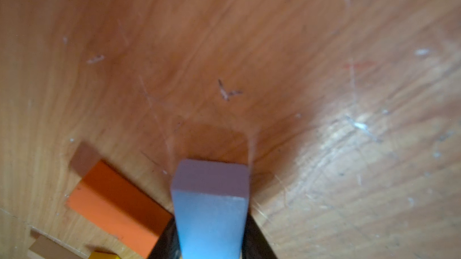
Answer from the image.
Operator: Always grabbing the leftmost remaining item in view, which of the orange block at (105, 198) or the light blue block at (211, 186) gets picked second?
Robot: The light blue block
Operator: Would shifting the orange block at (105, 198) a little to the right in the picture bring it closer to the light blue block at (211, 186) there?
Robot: Yes
